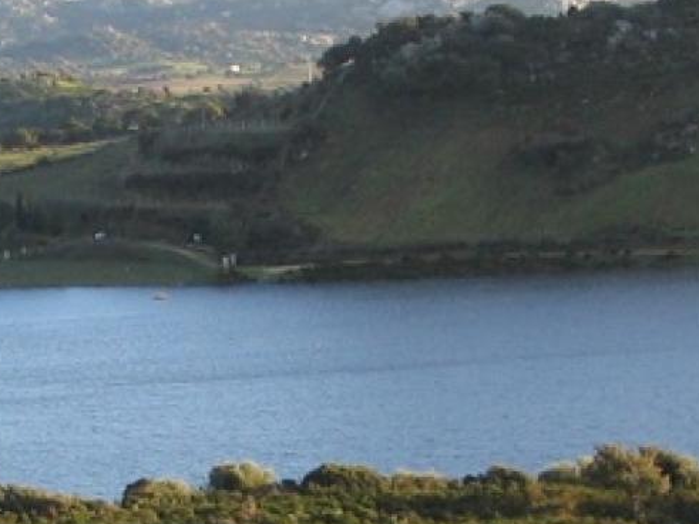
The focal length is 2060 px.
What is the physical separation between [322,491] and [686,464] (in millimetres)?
8802

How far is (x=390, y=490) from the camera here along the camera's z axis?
166ft

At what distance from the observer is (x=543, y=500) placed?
161 feet

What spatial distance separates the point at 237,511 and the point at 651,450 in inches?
438

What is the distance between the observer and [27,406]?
242 ft

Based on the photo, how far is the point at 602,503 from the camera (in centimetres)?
4890

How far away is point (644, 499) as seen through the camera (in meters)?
49.0

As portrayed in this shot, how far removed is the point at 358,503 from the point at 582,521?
5.40 meters

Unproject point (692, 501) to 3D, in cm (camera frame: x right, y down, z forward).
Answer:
(788, 557, 4926)

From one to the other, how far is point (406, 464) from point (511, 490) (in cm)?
933

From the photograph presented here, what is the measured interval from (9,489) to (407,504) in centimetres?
992

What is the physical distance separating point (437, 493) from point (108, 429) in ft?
67.9

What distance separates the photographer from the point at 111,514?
158 feet

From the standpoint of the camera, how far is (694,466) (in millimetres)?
51243

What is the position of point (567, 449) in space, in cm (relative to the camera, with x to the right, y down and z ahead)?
(615, 535, 6019)

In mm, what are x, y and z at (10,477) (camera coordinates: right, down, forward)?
(-9916, 6342, 59699)

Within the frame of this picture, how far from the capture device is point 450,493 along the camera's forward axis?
50458mm

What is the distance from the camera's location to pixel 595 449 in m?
57.9
